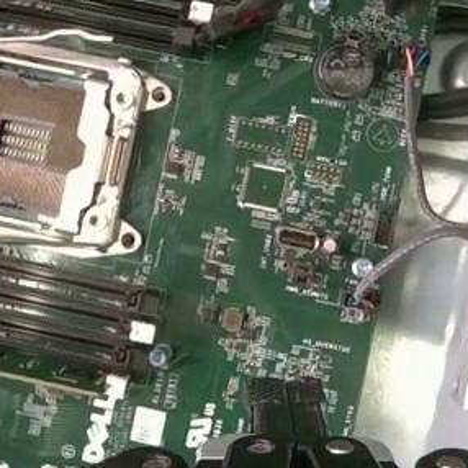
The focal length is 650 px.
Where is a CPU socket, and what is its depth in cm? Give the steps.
Position in the image: (25, 125)
Opposite edges: (4, 238), (46, 35)
Apparent size = √((46 − 4)² + (238 − 35)²) = 207 px
Actual size ≈ 7.9 cm
Depth = focal length × actual size / apparent size = 650 × 7.9 / 207 = 24.8 cm
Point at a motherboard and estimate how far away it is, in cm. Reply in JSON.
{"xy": [36, 220], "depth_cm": 24.3}
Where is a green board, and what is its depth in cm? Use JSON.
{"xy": [254, 154], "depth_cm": 24.4}
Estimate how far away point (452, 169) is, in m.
0.26
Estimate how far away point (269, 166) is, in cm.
24.3
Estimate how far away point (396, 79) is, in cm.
24.4
